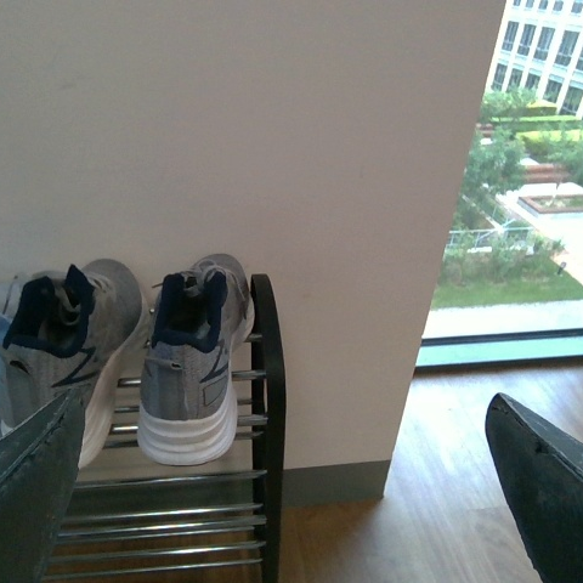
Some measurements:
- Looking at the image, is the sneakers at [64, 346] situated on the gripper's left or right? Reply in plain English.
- Easy: left.
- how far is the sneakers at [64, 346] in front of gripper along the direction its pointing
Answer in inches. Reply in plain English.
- 10.1 inches in the pointing direction.
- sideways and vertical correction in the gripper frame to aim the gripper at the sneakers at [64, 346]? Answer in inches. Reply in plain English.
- You'd move 6.4 inches left and 6.8 inches down.
